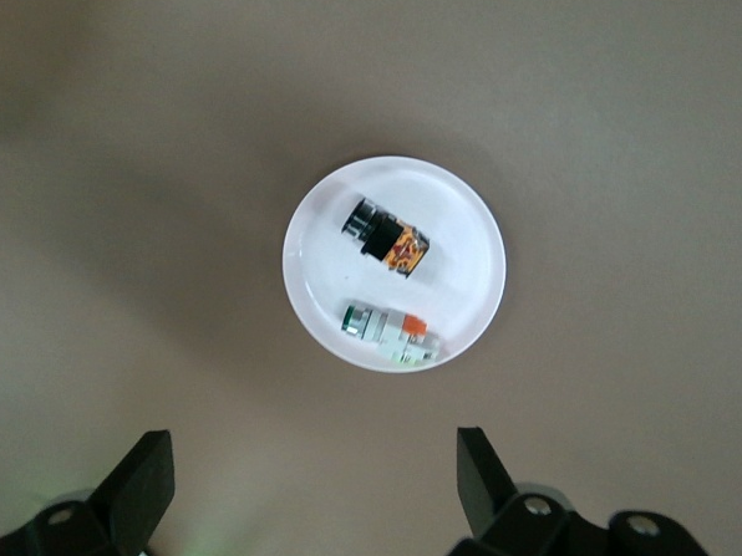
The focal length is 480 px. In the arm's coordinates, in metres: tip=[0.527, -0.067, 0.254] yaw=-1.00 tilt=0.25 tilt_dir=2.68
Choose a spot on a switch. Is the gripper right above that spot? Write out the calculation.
Switch: pixel (386, 239)
Spot straight below the gripper: (394, 266)
Offset right in the image ≈ -0.007 m
Offset up in the image ≈ 0.022 m
Image right, in the arm's axes = (cos(yaw), sin(yaw)) = (cos(-1.00), sin(-1.00)) = (0.540, -0.841)
Image up, in the arm's axes = (-sin(yaw), cos(yaw)) = (0.841, 0.540)
Move = offset right × image right + offset up × image up = -0.007 × (0.540, -0.841) + 0.022 × (0.841, 0.540) = (0.015, 0.018) m
Goal = tip + move = (0.527, -0.067) + (0.015, 0.018) = (0.542, -0.049) m
Distance to move = √(0.015² + 0.018²) = 0.023 m
Lined up (within 0.02 m)? 0.023 ≥ 0.02, so no
